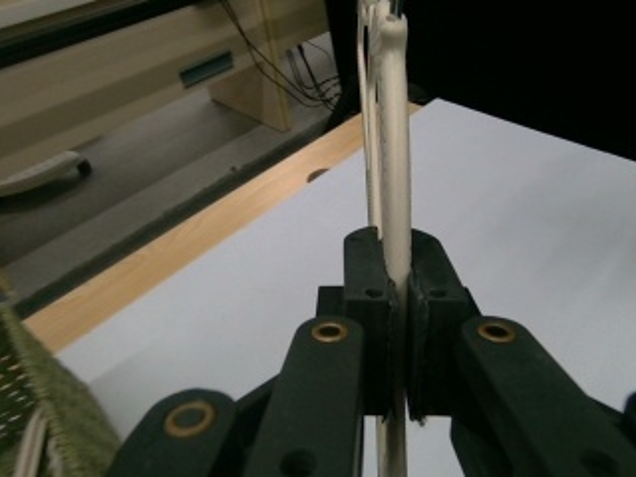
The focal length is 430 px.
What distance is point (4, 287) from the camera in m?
1.372

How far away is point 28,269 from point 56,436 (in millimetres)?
1459

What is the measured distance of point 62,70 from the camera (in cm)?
125.6

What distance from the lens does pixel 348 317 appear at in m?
0.079

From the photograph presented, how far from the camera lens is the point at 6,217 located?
1.690 m

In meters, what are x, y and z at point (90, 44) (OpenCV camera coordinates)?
(-0.651, -0.556, 1.271)

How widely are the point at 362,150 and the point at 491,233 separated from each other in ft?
0.763

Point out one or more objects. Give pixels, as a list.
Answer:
- hanger (394, 150)

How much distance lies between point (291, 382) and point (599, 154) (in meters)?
0.618

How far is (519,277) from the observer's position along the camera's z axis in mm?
420

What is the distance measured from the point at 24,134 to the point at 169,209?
0.481 m

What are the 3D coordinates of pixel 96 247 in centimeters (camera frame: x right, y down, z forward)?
(-74.6, 3.0, 150.0)

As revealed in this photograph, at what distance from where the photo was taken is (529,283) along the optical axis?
1.355ft

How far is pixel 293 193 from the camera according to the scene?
1.965ft

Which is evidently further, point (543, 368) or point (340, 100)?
point (340, 100)

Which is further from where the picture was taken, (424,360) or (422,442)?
(422,442)

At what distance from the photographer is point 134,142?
198.9cm

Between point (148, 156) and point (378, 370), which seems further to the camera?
point (148, 156)
